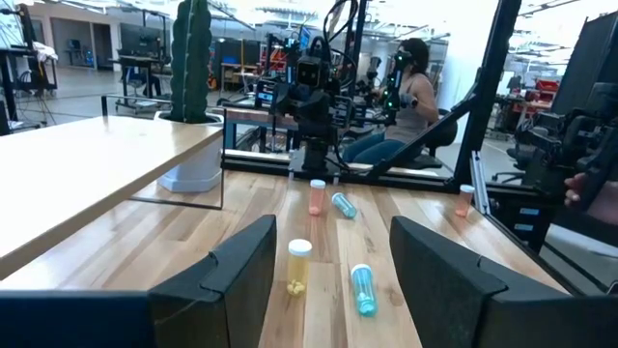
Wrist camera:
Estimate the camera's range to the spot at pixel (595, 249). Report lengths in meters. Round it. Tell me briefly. In this image, the depth of the spot at pixel (595, 249) is roughly 2.37 m.
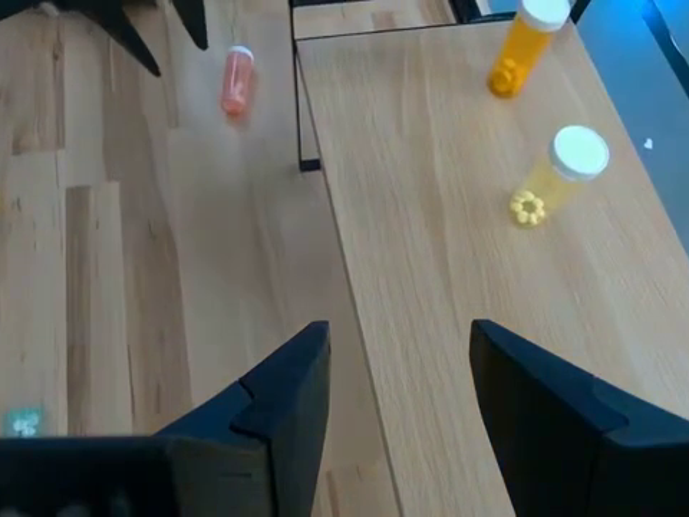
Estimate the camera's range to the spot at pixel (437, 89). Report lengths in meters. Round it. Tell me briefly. In this image, the depth of the spot at pixel (437, 89) is roughly 0.29 m.
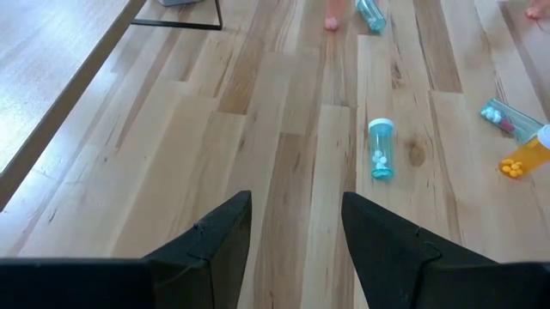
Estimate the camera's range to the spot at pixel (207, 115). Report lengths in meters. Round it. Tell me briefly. In this image, the depth of the spot at pixel (207, 115) is roughly 0.34 m.
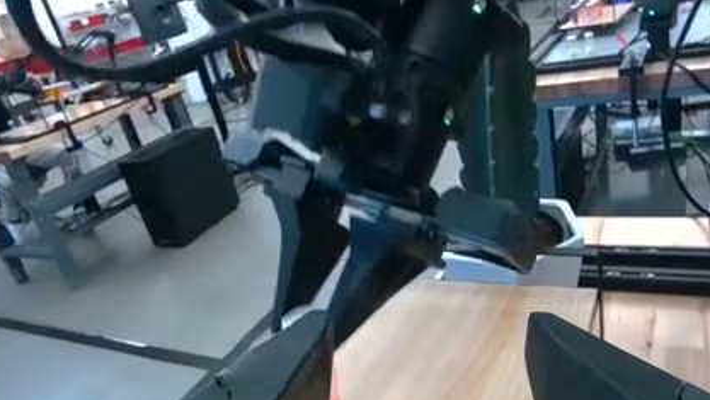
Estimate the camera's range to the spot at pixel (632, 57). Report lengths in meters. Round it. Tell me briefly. In this image, the depth of the spot at pixel (632, 57) is roughly 1.50 m.
